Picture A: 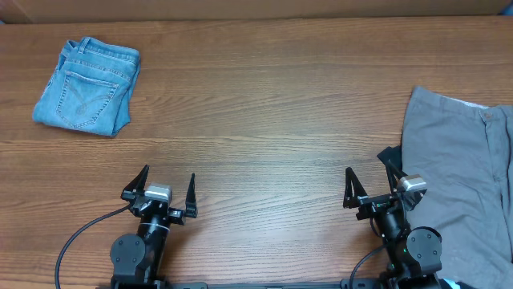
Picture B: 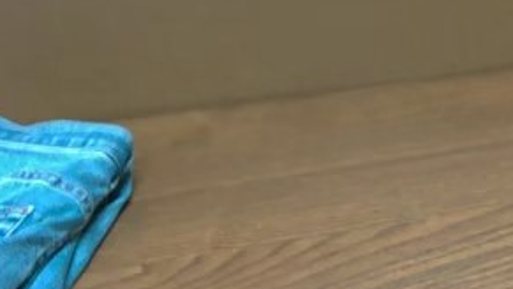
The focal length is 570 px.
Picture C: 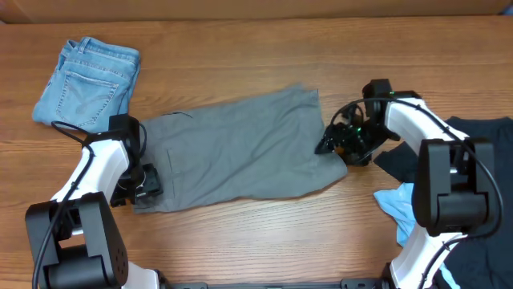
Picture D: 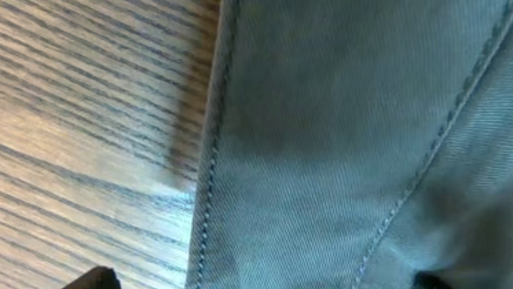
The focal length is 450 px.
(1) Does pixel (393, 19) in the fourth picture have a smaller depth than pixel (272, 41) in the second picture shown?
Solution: yes
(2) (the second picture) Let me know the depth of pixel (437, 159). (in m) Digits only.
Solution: 0.465
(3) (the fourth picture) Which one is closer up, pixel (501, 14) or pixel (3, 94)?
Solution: pixel (501, 14)
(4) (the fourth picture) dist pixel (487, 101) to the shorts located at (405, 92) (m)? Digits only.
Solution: 0.015
